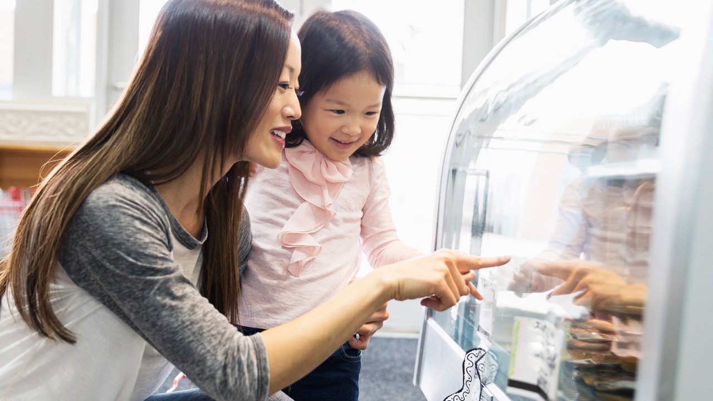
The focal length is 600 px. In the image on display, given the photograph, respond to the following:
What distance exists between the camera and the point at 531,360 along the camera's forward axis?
64 cm

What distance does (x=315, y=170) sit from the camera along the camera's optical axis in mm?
1072

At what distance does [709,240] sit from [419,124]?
7.98ft

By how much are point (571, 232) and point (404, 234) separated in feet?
7.45

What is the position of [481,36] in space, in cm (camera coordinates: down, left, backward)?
(-77, -58, -278)

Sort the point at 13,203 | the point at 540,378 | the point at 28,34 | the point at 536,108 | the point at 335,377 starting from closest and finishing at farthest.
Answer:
1. the point at 540,378
2. the point at 536,108
3. the point at 335,377
4. the point at 13,203
5. the point at 28,34

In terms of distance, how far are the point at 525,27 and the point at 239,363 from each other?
0.66 metres

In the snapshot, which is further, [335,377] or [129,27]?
[129,27]

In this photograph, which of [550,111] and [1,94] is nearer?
[550,111]

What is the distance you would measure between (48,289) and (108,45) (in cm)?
238

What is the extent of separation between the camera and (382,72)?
3.41ft

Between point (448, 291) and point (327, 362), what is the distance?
16.2 inches

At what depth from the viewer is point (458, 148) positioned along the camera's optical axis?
1.05 metres

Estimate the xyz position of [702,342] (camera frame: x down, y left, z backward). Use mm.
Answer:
(103, -249, -429)

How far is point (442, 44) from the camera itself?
281 cm

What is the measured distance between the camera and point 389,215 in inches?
45.9

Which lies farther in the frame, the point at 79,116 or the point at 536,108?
the point at 79,116

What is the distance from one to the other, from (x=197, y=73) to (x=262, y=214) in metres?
0.39

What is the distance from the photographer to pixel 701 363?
431mm

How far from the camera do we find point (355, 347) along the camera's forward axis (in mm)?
1024

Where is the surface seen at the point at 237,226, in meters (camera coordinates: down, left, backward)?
(0.04, 0.19, -0.93)

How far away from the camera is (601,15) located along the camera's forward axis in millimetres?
686

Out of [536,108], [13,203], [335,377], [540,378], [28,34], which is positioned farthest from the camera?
[28,34]
